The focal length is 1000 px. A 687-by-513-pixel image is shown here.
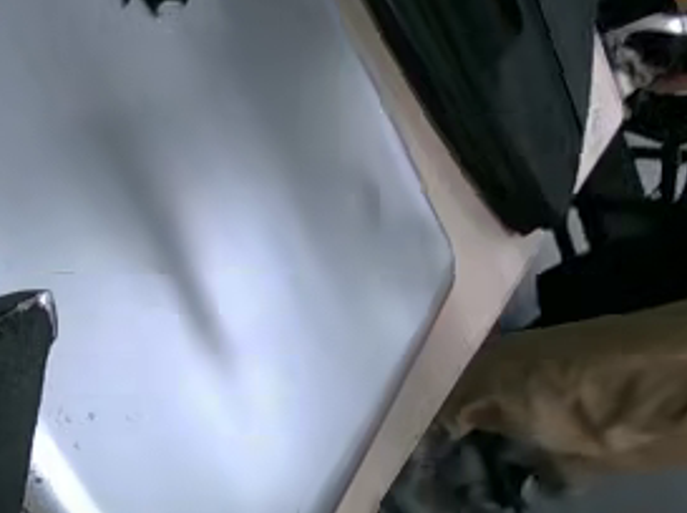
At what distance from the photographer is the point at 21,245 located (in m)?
0.22

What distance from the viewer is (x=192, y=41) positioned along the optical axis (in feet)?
0.97

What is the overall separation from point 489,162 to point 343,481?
0.678 ft

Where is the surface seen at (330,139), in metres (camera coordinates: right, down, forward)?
(-0.005, -0.042, 0.353)

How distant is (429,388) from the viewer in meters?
0.38

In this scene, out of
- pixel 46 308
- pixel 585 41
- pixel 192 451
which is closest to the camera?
pixel 46 308

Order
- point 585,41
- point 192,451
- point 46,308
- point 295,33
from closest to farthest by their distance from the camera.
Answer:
1. point 46,308
2. point 192,451
3. point 295,33
4. point 585,41

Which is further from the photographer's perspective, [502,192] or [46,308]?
[502,192]

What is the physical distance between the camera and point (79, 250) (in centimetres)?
23.6

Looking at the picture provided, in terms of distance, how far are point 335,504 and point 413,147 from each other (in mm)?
173

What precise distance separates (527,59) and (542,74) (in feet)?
0.06

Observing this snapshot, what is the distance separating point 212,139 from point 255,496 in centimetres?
10.3

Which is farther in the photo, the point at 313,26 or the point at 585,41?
the point at 585,41

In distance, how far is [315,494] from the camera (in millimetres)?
290

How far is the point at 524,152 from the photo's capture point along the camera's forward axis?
0.47 metres

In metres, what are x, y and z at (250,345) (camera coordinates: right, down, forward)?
(-0.027, 0.025, 0.282)

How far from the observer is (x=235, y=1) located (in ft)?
1.05

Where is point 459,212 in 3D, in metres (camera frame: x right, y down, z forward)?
(0.051, -0.020, 0.446)

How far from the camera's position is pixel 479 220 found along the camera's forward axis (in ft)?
1.52

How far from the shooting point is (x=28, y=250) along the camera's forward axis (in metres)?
0.22

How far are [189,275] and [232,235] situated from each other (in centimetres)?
2.5

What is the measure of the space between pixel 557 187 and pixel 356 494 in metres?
0.24

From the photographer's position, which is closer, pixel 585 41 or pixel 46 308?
pixel 46 308
